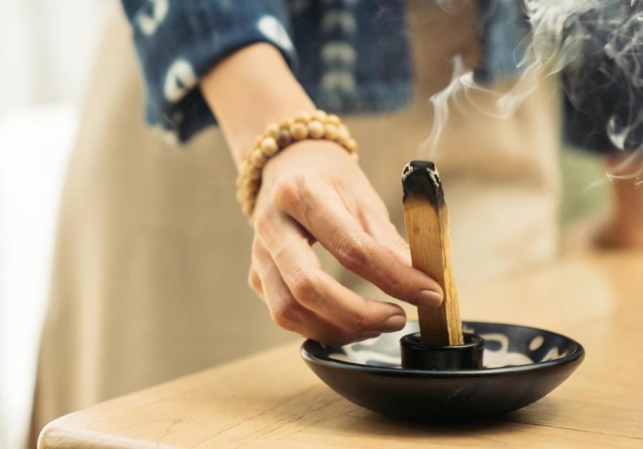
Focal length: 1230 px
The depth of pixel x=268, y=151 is 26 inches.
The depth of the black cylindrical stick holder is 22 inches.
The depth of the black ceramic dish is 21 inches.
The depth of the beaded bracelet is 26 inches.
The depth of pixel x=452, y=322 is 23 inches.
